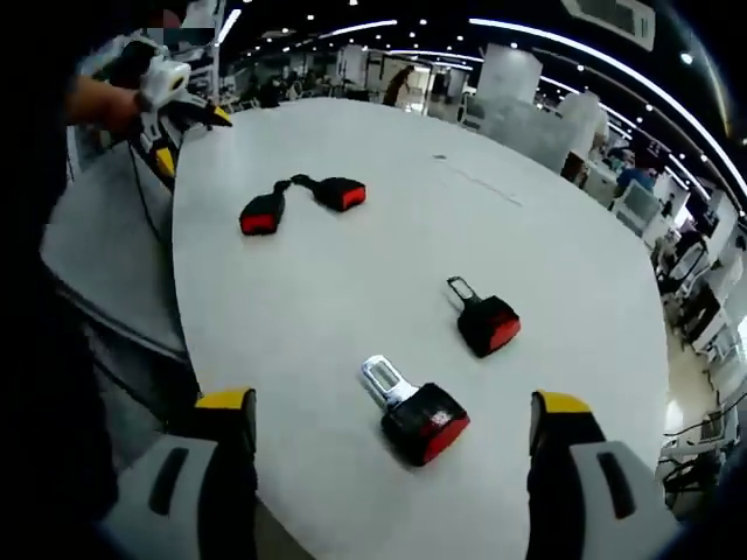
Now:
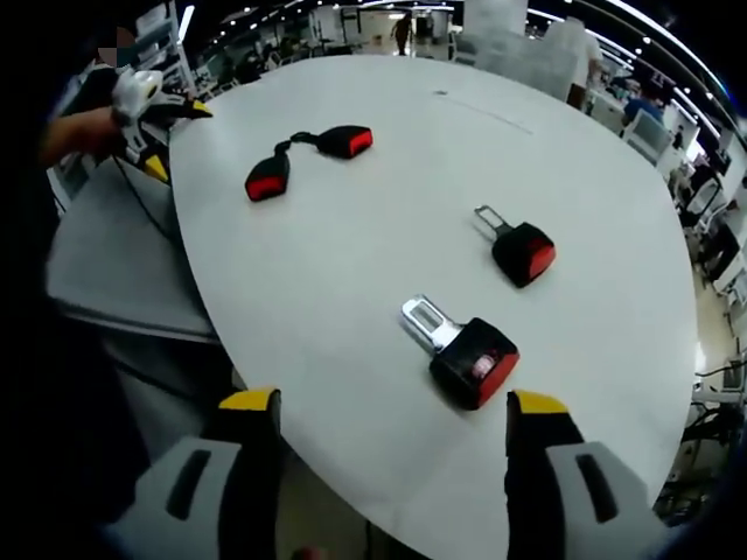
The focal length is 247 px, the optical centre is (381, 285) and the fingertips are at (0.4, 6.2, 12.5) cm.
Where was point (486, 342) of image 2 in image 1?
[437, 406]
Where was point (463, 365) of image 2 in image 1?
[412, 424]
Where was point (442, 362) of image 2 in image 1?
[393, 419]
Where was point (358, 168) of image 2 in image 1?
[348, 221]
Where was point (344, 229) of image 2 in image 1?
[327, 281]
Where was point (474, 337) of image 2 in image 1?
[426, 400]
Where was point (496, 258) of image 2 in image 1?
[460, 328]
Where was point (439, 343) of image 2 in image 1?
[393, 401]
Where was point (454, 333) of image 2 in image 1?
[408, 393]
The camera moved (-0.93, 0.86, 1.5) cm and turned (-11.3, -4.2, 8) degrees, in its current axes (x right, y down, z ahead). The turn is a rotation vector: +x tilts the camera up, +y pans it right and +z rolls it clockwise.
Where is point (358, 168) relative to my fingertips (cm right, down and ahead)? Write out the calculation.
Match in image 1: (348, 221)
Lens distortion: small
Without the rotation = (348, 221) rotated by (11.3, 4.2, -8) degrees = (352, 171)
Shift in x = 352 - 358 = -6 px, too small to triangulate
Estimated depth ≈ 28.5 cm
Right of the camera ≈ -2.8 cm
Down from the camera ≈ -14.7 cm
From the fingertips = (right, down, depth) - fingertips = (-2.8, -14.7, 28.5) - (0.4, 6.2, 12.5) = (-3.2, -20.9, 16.0) cm
Would the fingertips close on that exact spot? no
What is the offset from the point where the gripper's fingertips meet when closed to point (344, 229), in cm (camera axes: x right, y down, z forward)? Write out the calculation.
Match in image 1: (327, 281)
Lens distortion: too large to triangulate
Estimated depth ≈ 23.3 cm
Right of the camera ≈ -3.5 cm
Down from the camera ≈ -5.5 cm
From the fingertips = (right, down, depth) - fingertips = (-3.5, -5.5, 23.3) - (0.4, 6.2, 12.5) = (-3.9, -11.7, 10.8) cm
Would the fingertips close on that exact spot? no
